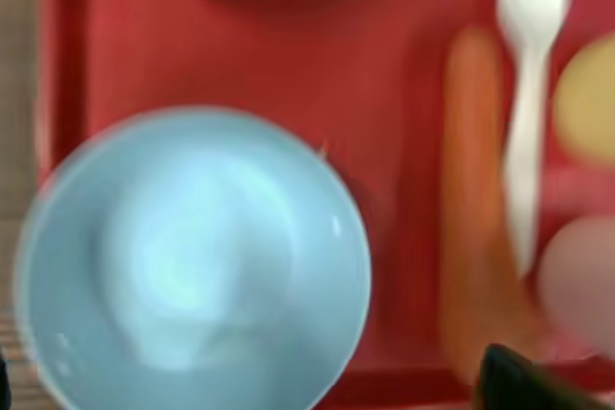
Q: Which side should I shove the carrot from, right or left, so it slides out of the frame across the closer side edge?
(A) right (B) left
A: B
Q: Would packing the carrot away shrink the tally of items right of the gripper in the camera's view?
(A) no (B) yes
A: B
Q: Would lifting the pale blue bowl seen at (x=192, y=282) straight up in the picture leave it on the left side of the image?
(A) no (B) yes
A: B
